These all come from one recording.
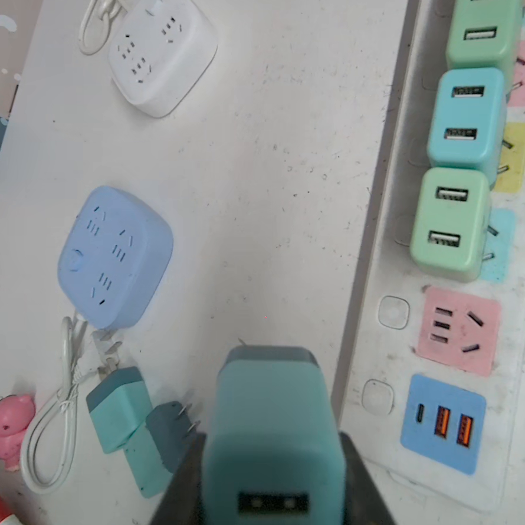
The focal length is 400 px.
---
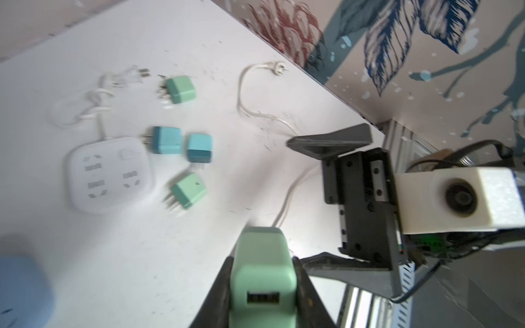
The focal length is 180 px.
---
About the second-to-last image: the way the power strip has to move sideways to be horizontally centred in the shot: left.
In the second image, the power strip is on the left.
